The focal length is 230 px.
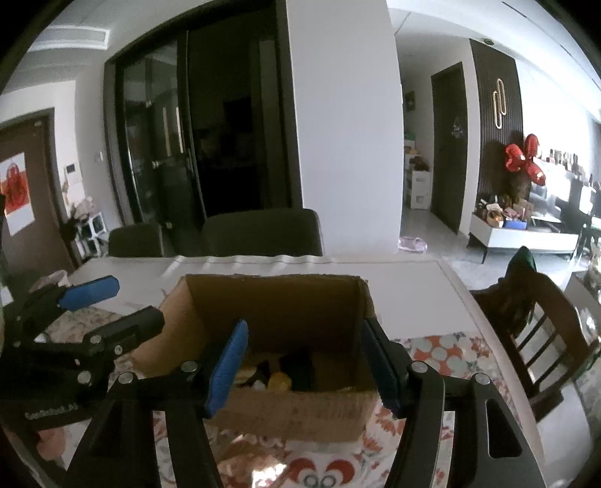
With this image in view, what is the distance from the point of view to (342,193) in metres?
1.281

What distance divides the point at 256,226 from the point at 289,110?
0.818m

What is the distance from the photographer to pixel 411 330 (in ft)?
1.185

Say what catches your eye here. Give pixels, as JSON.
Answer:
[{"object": "wooden chair", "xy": [533, 322]}]

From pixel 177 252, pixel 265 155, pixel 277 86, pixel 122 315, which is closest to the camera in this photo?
pixel 122 315

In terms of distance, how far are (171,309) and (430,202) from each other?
360.5cm

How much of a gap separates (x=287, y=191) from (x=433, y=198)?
2.551 meters

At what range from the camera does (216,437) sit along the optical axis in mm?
217

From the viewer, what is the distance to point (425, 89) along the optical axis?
242.0 centimetres

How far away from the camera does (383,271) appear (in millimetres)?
530

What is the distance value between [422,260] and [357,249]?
896 millimetres

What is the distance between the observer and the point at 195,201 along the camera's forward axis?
4.926 ft

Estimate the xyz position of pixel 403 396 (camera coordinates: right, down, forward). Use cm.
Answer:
(3.3, 4.5, 6.1)

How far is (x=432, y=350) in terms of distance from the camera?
0.313 m

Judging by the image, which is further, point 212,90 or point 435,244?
point 435,244

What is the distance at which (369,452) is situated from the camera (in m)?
0.193

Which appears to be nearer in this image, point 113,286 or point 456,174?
point 113,286

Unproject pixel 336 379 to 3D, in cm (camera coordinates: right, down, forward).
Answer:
(4.4, 16.4, 28.2)
